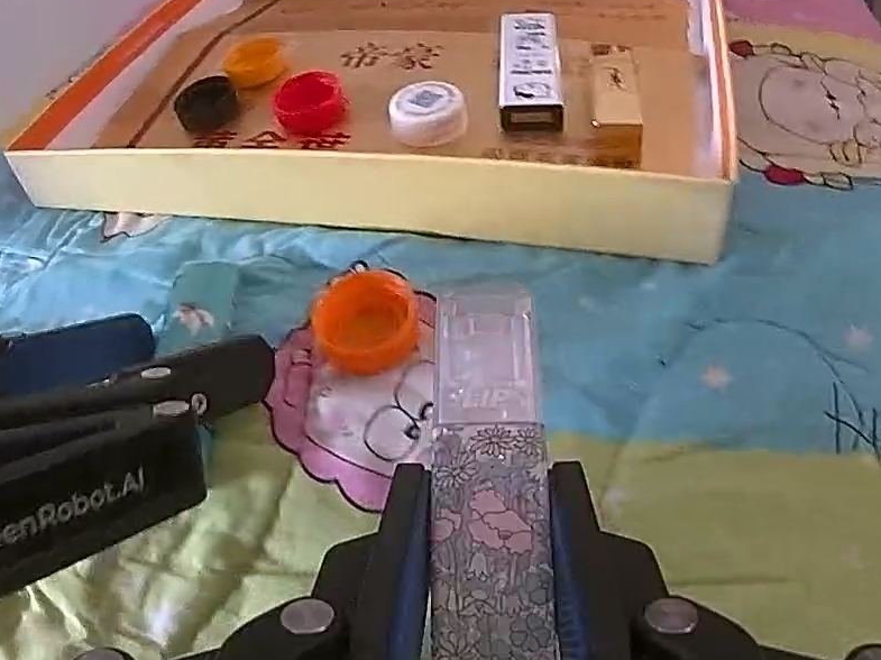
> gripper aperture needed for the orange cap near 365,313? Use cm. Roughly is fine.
Around 3 cm.
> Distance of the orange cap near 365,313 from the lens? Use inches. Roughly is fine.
Around 8 in.
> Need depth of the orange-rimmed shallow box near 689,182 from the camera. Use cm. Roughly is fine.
Around 19 cm.
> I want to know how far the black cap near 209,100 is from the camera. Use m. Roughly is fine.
Around 0.29 m.
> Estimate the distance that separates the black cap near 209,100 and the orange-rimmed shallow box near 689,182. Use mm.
Around 217 mm.
